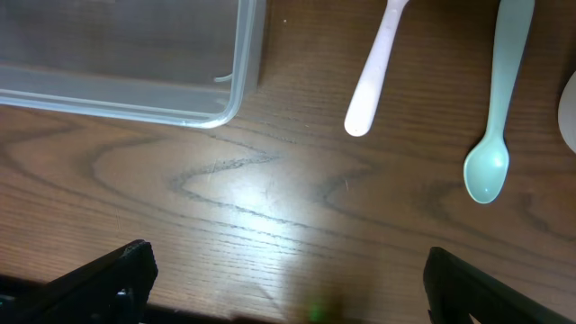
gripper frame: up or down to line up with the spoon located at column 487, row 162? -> down
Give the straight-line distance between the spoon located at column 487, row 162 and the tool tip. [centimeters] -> 21.6 cm
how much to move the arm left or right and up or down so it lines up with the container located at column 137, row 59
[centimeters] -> left: 12.9 cm / up: 4.6 cm
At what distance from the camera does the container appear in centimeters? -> 25.0 cm
